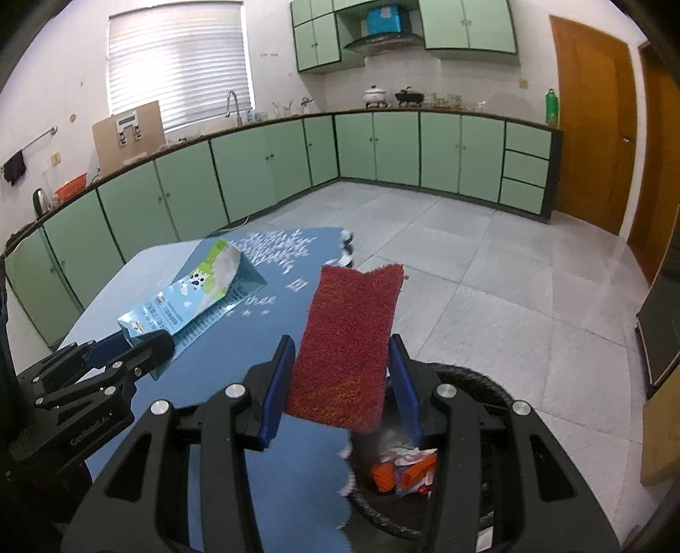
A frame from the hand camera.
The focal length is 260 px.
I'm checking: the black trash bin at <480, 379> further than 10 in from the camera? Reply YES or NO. YES.
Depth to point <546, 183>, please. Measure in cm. Looks like 138.9 cm.
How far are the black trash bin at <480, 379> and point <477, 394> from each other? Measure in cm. They're about 3.4 cm apart.
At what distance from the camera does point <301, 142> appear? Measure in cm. 209.4 cm from the camera.
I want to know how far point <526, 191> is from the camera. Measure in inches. That's 60.5 in.
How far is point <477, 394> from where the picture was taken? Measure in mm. About 420 mm.
